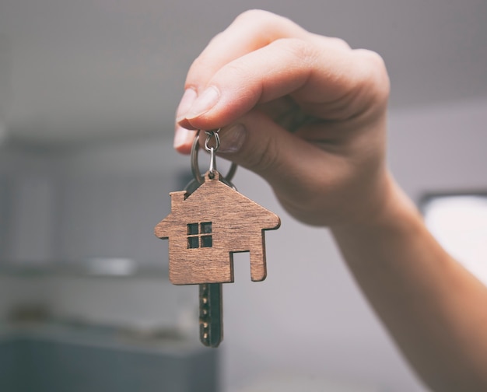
Which is closer to the camera if you compare the key ring at column 211, row 158 and point column 360, row 183?

The key ring at column 211, row 158

Along the viewing direction, how far away is point column 289, row 164, in meters?

0.288 m

The wooden keychain at column 213, row 237 and point column 279, row 114: how much farther off is the second one, in meters?

0.081 m

What distance is the key blade from the camera at, in meters?

0.242 m

Let me know the depth of point column 218, row 268. [meters]

0.230 m

How much distance lies between the key blade at column 211, row 314 and the wooden keychain at column 213, row 237, point to point, in meters?

0.030 m

Measure the straight-line distance from point column 279, row 114 to the key ring at column 211, row 158. [meters]

0.078 m

